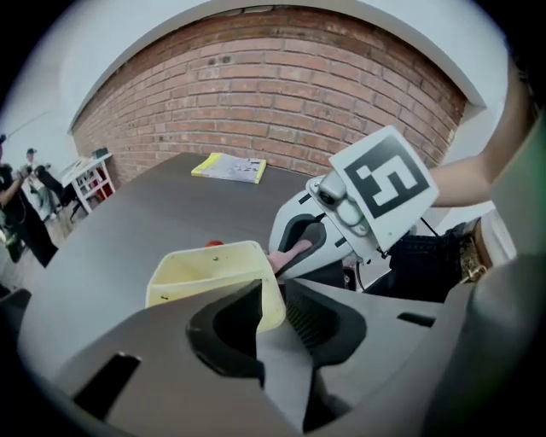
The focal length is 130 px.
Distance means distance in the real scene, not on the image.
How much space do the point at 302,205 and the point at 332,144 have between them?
1.524 ft

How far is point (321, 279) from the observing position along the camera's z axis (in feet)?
0.72

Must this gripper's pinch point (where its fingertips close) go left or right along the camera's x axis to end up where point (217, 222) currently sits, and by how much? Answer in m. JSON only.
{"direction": "left", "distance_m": 0.143}

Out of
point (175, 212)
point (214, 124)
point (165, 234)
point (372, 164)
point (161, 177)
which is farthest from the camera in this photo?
point (214, 124)

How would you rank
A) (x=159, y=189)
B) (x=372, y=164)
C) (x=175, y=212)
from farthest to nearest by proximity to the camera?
(x=159, y=189) → (x=175, y=212) → (x=372, y=164)

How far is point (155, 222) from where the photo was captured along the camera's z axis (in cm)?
25.6

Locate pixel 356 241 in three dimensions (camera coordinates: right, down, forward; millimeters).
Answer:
(83, 25, 117)

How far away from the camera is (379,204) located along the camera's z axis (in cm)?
8.5

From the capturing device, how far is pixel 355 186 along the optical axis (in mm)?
95

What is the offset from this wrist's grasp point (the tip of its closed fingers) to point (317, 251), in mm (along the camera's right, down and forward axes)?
(40, -15, 25)

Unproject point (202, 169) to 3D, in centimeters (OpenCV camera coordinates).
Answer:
(-27.6, -18.4, 44.4)

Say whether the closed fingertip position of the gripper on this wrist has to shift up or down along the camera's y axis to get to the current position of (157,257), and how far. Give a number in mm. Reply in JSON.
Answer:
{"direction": "down", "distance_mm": 28}

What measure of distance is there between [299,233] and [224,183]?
1.131 ft

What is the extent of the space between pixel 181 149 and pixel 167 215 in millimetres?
565

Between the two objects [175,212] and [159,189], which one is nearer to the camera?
[175,212]

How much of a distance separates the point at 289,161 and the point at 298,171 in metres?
0.06

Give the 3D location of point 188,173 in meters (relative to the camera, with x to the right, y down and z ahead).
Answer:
(-0.335, -0.170, 0.438)

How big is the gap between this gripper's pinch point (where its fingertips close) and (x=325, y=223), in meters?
0.07

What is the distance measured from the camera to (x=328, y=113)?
0.38 meters

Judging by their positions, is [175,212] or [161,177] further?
[161,177]

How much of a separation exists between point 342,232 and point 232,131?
0.61 meters

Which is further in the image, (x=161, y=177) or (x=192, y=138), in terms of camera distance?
(x=192, y=138)

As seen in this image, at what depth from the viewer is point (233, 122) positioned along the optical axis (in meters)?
0.48

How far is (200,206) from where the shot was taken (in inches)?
12.59

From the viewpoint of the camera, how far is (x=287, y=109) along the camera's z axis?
16.07 inches

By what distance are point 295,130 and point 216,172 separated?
1.157 ft

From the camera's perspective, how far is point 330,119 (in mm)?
395
